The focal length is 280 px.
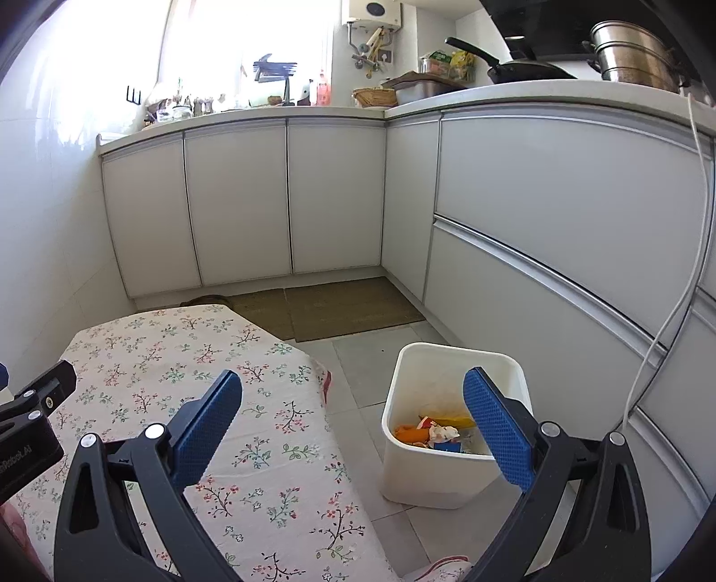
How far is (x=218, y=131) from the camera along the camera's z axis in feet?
2.613

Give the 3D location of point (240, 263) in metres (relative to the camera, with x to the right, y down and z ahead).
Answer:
(-0.464, -0.136, 1.072)

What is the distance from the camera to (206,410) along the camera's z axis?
7.6 cm

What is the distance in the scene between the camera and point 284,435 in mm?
312

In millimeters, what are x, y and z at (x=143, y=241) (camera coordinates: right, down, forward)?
(-860, -227, 879)

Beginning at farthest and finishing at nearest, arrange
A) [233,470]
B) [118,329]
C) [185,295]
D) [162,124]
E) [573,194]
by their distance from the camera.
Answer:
[185,295] > [162,124] > [118,329] > [573,194] > [233,470]

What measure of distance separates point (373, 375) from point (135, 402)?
0.613m

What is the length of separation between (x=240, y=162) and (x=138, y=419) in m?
0.910

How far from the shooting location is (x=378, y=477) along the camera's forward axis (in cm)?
49.0

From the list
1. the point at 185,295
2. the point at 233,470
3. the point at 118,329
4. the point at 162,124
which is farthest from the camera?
the point at 185,295

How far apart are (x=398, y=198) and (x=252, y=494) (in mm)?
1010

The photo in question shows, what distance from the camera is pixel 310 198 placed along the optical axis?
1037mm

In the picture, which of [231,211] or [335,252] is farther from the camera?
[335,252]

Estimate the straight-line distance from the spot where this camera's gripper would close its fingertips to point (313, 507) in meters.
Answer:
0.215

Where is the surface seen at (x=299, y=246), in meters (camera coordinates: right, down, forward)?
(-0.222, -0.206, 1.118)

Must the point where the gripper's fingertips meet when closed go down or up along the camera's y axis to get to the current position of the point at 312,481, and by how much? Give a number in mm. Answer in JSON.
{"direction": "down", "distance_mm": 170}

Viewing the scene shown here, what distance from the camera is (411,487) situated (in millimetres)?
370

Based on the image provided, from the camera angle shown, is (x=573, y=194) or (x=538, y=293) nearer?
(x=573, y=194)

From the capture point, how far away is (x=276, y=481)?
9.96 inches

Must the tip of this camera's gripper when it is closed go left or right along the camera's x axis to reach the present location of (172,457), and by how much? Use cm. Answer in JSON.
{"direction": "left", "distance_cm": 5.2}

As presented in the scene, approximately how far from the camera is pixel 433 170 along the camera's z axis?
2.471ft

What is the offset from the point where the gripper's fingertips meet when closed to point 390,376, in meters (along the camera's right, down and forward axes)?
(0.107, 0.193, 0.638)

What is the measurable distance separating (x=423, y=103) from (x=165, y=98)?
1.445 m

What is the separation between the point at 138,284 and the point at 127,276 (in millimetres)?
70

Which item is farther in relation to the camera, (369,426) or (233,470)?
(369,426)

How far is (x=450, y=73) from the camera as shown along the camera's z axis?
1010 millimetres

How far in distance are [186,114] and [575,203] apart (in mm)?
1599
